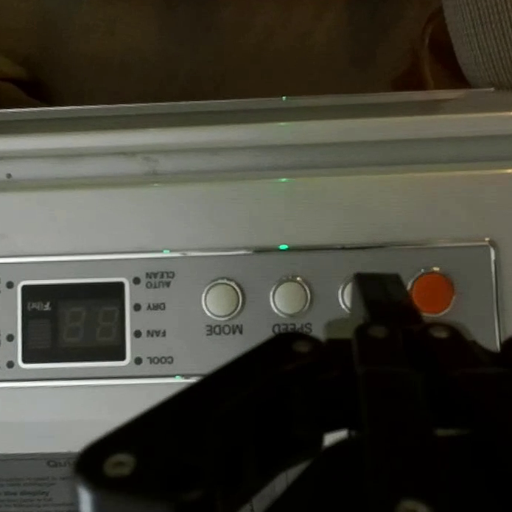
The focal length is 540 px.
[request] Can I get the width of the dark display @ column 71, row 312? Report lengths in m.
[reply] 0.04 m
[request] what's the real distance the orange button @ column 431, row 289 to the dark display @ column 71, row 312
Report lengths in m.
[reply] 0.14 m
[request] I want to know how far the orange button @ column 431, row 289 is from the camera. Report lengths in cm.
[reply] 20 cm
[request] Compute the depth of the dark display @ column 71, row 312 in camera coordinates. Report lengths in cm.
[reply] 21 cm
